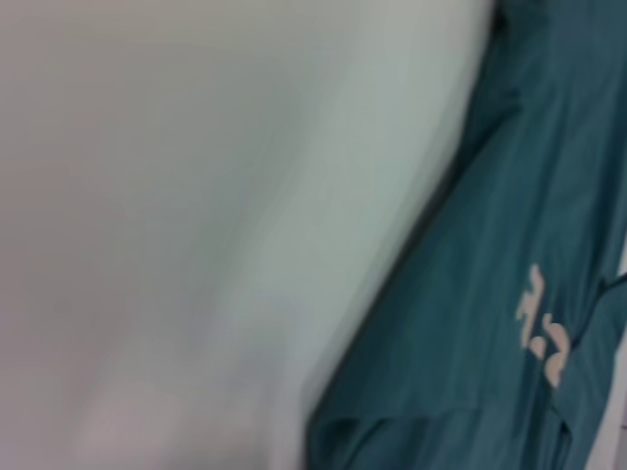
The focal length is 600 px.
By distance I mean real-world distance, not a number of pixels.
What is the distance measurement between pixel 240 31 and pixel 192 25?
0.017m

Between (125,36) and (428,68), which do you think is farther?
(428,68)

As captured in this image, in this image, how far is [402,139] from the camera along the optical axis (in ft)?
0.768

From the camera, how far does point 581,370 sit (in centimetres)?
50.6

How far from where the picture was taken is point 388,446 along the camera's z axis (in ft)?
0.761

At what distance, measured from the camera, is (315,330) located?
199 millimetres

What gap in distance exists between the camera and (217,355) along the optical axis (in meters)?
0.160

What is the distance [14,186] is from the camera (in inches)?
4.30

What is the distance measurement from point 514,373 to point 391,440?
0.617ft

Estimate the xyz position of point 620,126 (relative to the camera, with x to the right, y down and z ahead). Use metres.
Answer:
(0.313, -0.113, 0.602)

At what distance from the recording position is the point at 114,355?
5.21 inches

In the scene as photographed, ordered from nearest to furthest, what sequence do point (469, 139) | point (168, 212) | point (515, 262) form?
point (168, 212)
point (469, 139)
point (515, 262)

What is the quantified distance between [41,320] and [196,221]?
1.71 inches

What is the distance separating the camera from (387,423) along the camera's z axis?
0.230 m

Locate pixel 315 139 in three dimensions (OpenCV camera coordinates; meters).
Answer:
(0.003, -0.031, 0.185)

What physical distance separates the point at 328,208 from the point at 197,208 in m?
0.060

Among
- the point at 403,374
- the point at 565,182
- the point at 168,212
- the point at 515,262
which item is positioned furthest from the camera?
the point at 565,182

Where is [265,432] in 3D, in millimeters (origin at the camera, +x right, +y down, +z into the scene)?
(-13, 59, 183)

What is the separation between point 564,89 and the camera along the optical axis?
1.388 feet

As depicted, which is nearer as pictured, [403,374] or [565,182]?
[403,374]

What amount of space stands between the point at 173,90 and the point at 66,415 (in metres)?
0.074

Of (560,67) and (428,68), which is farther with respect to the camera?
(560,67)

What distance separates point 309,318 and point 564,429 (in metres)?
0.376
